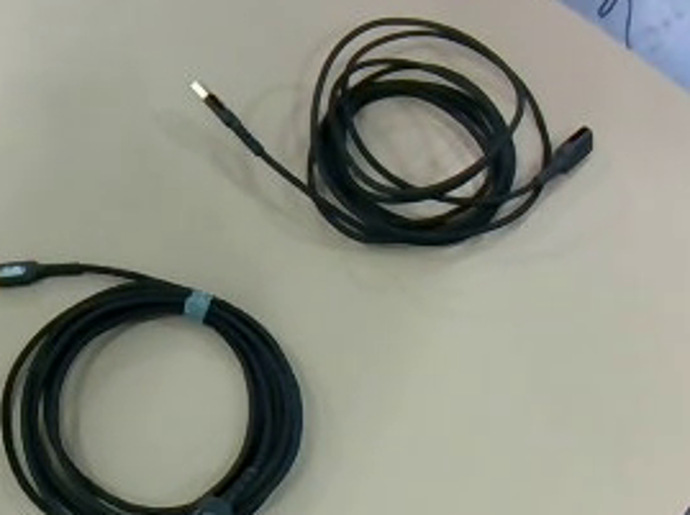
how far away is the spot at pixel (419, 129) from the camera in this shot
(in cm) Format: JSON
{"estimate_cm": 56.0}
i need the depth for the spot at pixel (468, 257)
(in cm) Format: JSON
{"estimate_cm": 52.3}
How far off is the spot at pixel (252, 283) from whoever took this picture? (in cm) Format: JSON
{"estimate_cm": 50.0}
